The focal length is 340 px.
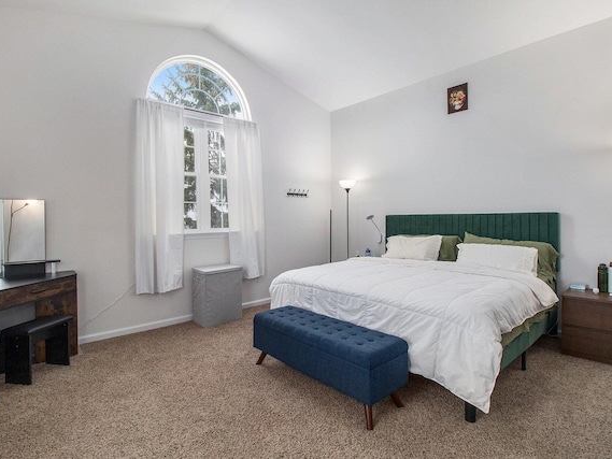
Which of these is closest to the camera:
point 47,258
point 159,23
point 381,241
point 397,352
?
point 397,352

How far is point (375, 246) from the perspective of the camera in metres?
4.94

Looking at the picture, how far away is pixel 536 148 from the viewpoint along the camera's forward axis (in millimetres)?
3448

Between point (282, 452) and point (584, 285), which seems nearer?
point (282, 452)

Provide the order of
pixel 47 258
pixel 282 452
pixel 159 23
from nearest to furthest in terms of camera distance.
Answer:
pixel 282 452
pixel 47 258
pixel 159 23

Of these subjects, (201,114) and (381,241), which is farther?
(381,241)

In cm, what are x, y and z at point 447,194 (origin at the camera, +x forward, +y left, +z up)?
(416, -173, 43)

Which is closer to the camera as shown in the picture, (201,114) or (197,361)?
(197,361)

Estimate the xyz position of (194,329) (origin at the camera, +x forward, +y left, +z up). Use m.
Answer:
(3.69, 1.21, -1.09)

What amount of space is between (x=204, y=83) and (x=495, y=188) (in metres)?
3.62

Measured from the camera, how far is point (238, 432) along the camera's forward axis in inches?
74.5

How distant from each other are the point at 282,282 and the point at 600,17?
12.0ft

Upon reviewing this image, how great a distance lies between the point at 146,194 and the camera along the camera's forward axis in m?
3.53

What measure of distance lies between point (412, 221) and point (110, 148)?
356 centimetres

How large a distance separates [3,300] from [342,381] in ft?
7.76

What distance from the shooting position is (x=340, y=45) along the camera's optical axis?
3.85 meters

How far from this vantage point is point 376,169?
488 cm

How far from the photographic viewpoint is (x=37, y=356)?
9.19 ft

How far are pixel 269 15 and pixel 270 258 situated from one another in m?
2.90

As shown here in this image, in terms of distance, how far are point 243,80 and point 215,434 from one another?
13.1 ft

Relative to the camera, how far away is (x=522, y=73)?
3.50m

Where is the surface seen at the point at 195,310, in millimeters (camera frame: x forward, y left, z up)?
(3920, 1277, -930)

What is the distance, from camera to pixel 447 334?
6.59ft
